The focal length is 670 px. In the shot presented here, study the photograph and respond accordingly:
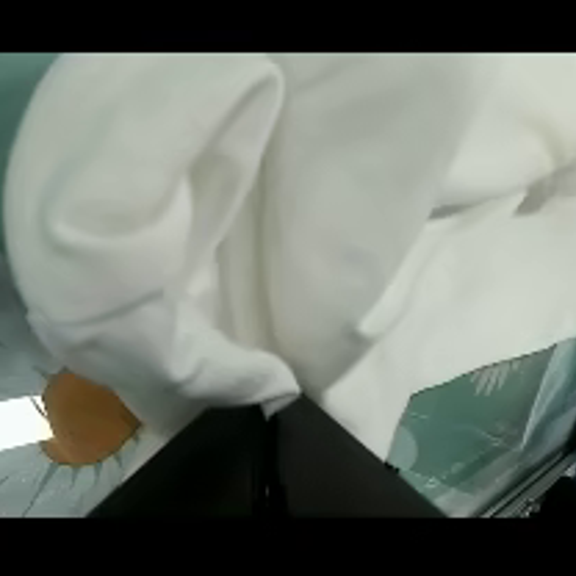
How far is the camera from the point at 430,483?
0.41 metres

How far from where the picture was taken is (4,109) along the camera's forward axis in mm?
135

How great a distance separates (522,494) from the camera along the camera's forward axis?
1.972 feet

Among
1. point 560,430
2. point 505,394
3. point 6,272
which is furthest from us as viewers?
point 560,430

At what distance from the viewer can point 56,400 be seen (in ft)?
0.56

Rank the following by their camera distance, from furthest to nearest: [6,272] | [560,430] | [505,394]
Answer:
[560,430]
[505,394]
[6,272]

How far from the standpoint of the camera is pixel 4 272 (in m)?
0.15

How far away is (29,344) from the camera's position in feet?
0.52

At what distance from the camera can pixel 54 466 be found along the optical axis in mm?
181

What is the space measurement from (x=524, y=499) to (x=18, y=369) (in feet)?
1.84

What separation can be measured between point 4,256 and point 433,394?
0.27 metres

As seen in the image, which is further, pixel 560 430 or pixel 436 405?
pixel 560 430

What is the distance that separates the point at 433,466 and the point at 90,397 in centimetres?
27.8

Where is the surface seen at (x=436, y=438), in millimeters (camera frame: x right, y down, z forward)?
(88, 89, 394)

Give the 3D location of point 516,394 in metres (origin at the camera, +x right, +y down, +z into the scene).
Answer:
(0.167, 0.078, 0.489)

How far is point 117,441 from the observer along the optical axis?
193 millimetres

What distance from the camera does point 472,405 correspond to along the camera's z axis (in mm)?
425

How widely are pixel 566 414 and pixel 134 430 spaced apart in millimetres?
538

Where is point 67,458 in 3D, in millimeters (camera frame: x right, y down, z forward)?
(-60, 47, 181)

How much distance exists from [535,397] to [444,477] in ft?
0.48

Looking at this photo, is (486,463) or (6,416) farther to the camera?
(486,463)

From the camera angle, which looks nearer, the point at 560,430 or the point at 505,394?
the point at 505,394

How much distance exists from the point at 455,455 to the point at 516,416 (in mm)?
101
